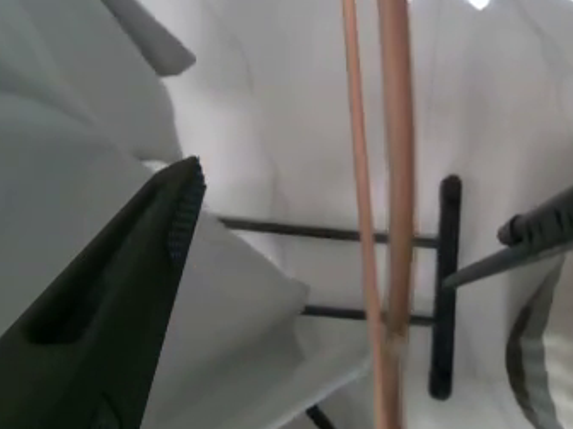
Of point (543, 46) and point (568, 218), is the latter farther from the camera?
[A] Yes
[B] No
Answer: B
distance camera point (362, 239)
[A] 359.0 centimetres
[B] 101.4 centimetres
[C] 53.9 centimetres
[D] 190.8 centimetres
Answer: B
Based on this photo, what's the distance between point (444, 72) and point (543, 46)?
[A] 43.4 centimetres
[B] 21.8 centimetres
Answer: B
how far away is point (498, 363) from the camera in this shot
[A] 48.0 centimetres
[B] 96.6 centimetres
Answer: B
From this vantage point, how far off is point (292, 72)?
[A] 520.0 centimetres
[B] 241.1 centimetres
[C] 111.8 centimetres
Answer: C
